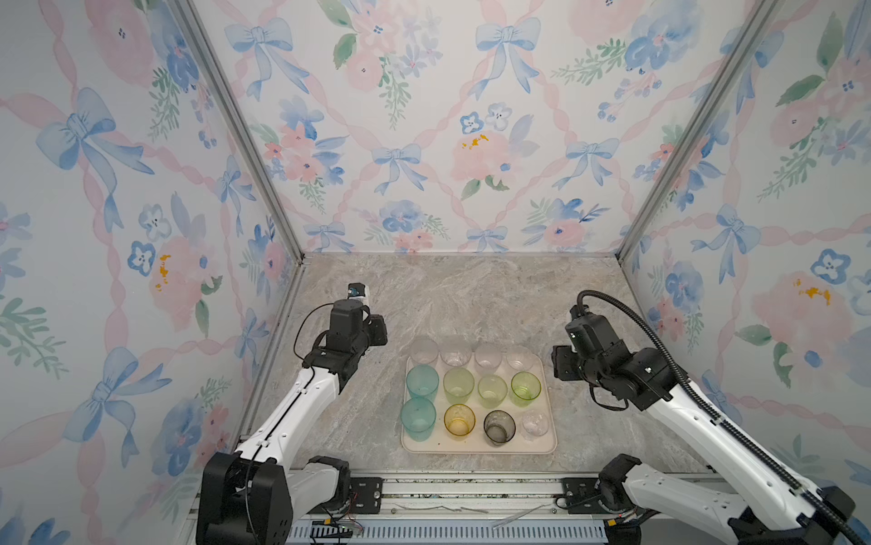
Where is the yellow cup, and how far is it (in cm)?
(459, 421), 85.4 cm
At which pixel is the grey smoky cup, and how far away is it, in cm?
(499, 428), 84.8 cm
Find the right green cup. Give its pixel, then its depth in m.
(526, 386), 0.903 m
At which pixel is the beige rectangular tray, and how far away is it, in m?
(467, 410), 0.810 m
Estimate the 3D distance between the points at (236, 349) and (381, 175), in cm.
64.0
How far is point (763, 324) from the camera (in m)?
0.721
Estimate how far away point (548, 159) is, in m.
1.019
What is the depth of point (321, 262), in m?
1.228
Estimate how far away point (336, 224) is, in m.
1.186
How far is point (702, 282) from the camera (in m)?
0.903
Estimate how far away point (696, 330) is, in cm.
91.8
